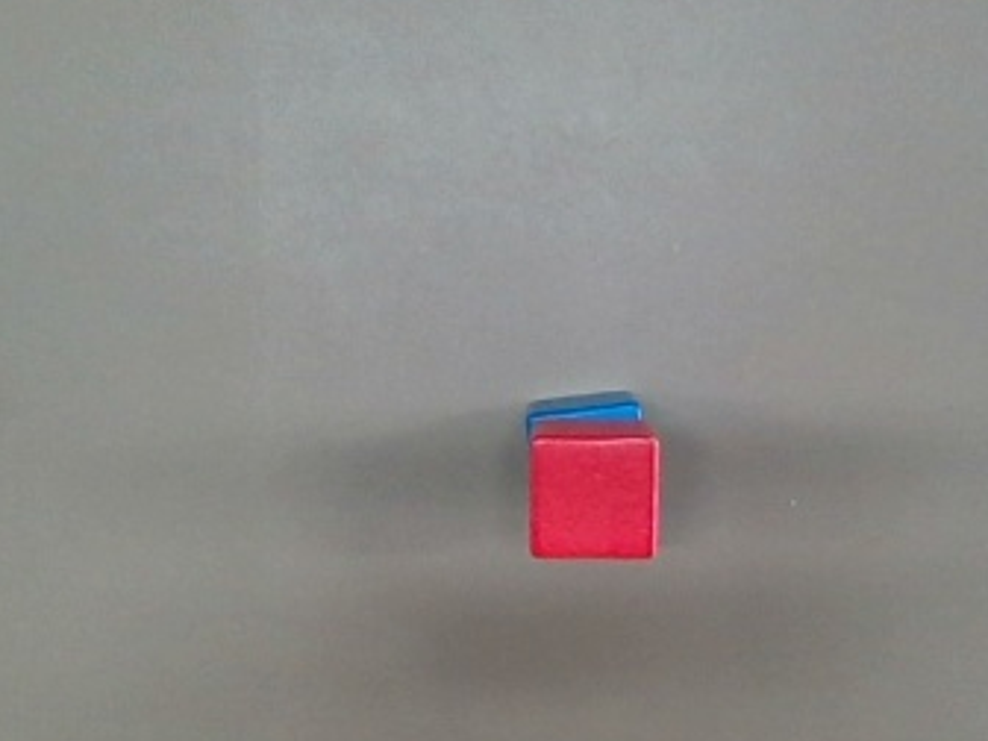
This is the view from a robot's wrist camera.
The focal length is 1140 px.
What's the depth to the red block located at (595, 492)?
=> 44.3 cm
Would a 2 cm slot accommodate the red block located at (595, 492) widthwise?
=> nope
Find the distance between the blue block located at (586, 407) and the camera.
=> 49.4 cm
